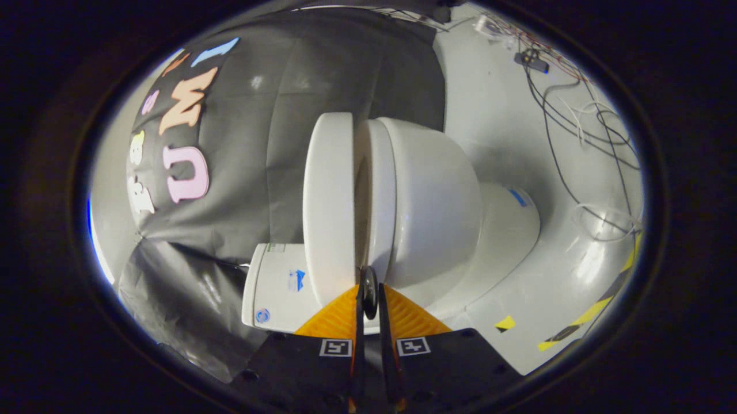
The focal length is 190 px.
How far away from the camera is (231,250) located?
0.71 m

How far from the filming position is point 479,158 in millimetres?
483

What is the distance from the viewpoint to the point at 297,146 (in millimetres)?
570

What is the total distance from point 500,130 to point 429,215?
18.21 inches

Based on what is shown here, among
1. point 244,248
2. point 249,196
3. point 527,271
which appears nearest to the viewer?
point 527,271

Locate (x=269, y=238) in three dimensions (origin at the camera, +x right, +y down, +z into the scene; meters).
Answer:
(-0.444, 0.117, 0.722)

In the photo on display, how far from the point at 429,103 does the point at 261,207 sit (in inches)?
31.10

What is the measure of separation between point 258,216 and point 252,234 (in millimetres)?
115

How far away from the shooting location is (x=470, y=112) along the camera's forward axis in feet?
1.56

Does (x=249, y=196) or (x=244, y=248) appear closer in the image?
(x=249, y=196)

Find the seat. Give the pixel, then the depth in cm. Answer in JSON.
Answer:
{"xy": [380, 190], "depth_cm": 13.7}

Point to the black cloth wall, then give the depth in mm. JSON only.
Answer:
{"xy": [259, 144], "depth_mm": 536}

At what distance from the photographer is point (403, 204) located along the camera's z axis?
13.7 centimetres

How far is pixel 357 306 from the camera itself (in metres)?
0.11

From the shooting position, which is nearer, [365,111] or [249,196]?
[365,111]

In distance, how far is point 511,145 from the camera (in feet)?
1.15

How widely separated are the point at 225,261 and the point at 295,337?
980 millimetres

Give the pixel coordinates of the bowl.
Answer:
[437, 202]

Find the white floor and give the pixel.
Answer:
[518,115]

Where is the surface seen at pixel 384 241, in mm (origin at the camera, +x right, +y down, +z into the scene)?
(9, 23, 138)

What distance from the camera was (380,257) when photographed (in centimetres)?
14.0
